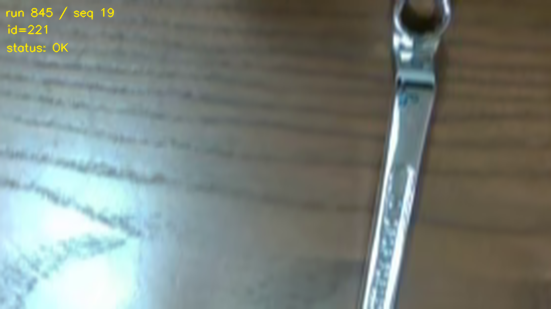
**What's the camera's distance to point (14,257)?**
199 mm.

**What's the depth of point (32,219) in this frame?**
195 mm.

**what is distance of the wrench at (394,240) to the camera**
188 mm.

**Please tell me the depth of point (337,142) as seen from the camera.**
186 mm.

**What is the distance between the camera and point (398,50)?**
172 mm.

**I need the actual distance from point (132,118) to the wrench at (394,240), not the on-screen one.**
84 mm.

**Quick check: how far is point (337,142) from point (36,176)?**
90 mm.

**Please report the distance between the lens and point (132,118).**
184 mm.

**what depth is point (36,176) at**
190 mm.

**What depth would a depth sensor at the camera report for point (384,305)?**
196 mm.

